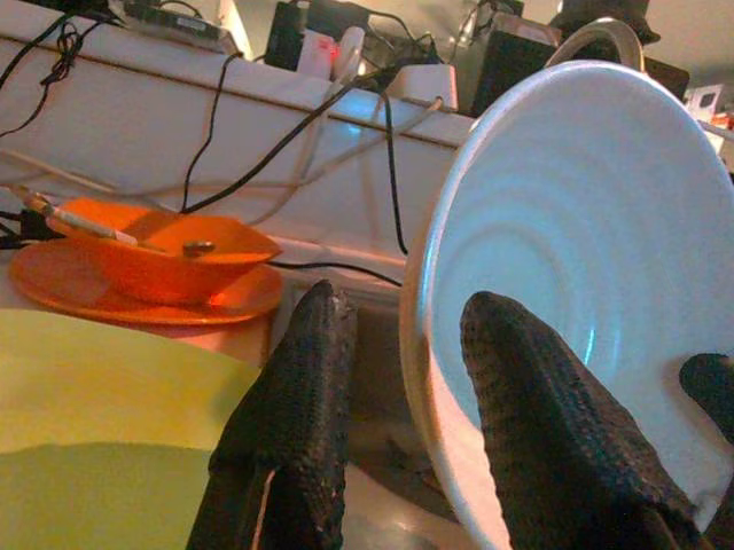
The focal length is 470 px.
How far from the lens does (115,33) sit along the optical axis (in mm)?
477

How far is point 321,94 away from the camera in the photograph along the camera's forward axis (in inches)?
20.87

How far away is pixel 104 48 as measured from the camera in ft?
1.58

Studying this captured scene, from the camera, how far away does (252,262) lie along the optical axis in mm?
386

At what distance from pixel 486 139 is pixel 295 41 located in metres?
0.53

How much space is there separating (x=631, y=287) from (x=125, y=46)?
1.762 feet

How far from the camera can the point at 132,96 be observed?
0.51m

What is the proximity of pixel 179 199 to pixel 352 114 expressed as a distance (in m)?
0.23

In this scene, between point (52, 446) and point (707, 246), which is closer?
point (707, 246)

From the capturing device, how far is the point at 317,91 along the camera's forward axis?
20.84 inches

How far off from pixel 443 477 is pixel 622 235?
11.9 centimetres

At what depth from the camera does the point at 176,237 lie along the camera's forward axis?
468mm

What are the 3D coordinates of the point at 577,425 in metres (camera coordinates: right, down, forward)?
(0.028, 0.020, 0.063)

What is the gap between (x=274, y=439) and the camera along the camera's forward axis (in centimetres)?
6.0

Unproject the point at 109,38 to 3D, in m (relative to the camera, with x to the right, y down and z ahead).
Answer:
(-0.276, -0.256, 0.478)

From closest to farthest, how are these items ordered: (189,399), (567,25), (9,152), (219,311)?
(189,399)
(219,311)
(9,152)
(567,25)

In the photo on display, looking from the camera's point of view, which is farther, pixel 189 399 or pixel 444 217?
pixel 189 399

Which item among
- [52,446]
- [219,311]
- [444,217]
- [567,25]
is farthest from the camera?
[567,25]

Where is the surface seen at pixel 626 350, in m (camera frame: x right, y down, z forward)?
(0.096, 0.026, 0.175)

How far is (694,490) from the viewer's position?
0.507 feet

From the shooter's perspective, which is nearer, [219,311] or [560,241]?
[560,241]

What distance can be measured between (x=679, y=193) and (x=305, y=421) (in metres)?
0.16

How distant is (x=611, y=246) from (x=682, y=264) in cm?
2.6
